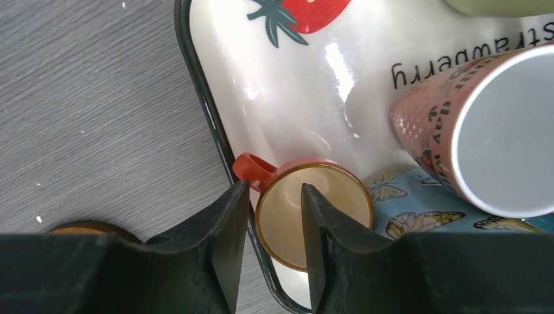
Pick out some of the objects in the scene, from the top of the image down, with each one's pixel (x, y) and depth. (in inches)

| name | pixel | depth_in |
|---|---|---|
| white strawberry tray | [279, 82] | 7.4 |
| pink patterned cup | [483, 128] | 4.3 |
| blue butterfly cup | [405, 201] | 6.1 |
| red cup | [278, 220] | 6.1 |

